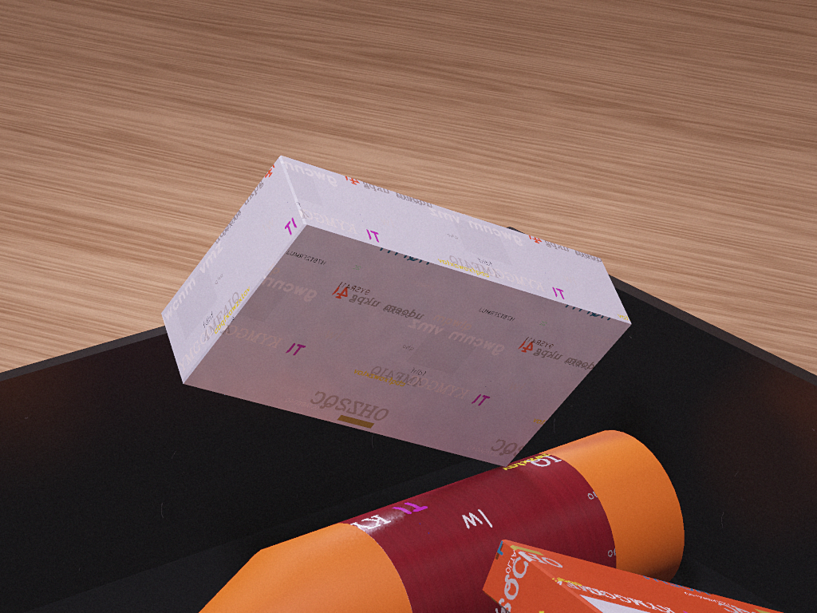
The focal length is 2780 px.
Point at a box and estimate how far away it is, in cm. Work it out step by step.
Location: (391, 315)
Edges: (360, 429), (432, 204)
Apparent size = sqrt((432 - 360)**2 + (429 - 204)**2) = 236 px
Real size ~ 10.3 cm
Depth = focal length * real size / apparent size = 2780 * 10.3 / 236 = 121.3 cm
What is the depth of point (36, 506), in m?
1.239
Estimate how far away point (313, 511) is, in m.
1.343
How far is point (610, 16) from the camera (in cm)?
206.8
